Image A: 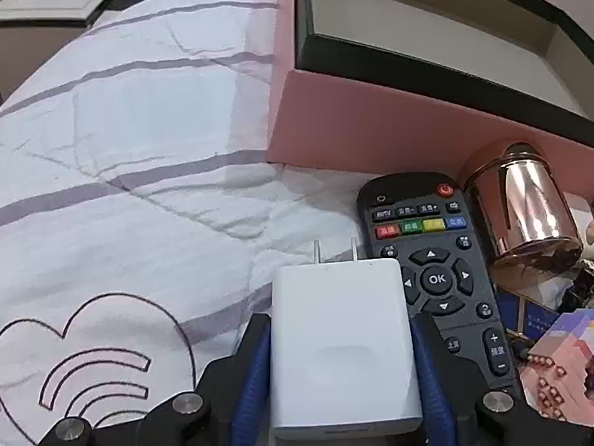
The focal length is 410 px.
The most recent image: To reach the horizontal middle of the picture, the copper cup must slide left.
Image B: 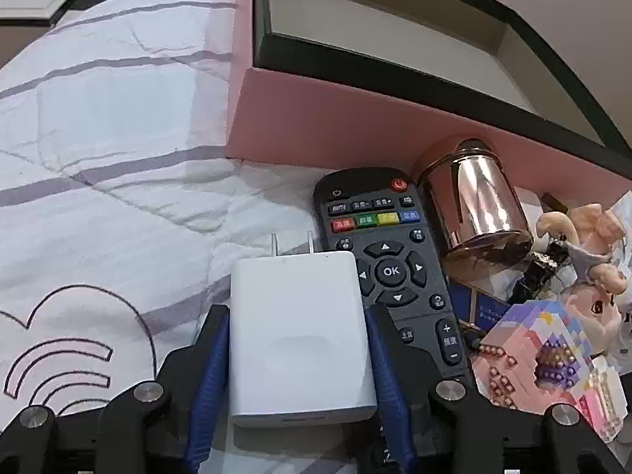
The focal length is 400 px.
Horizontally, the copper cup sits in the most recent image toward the right.
